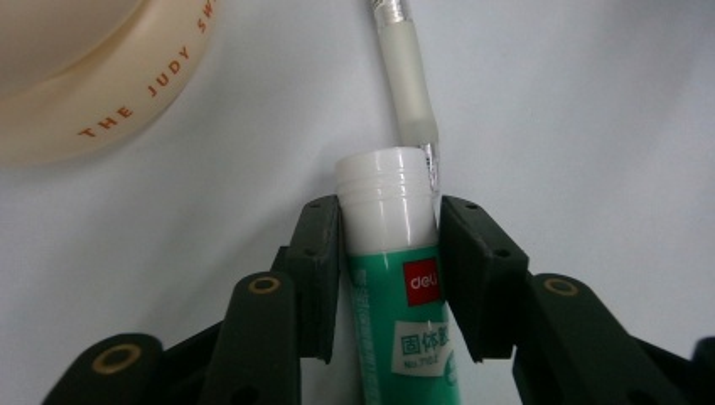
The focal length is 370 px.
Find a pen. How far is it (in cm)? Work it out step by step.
Position in the image: (400, 56)
Edges: (393, 99), (428, 91)
Apparent size = sqrt((428 - 393)**2 + (99 - 91)**2) = 36 px
Physical size ~ 1.1 cm
Depth = focal length * physical size / apparent size = 370 * 1.1 / 36 = 11.3 cm
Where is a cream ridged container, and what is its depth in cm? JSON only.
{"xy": [85, 107], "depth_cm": 7.9}
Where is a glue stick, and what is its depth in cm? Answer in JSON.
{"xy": [403, 331], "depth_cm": 8.8}
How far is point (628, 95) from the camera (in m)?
0.137
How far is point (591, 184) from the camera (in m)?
0.131
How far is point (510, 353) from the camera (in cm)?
7.5
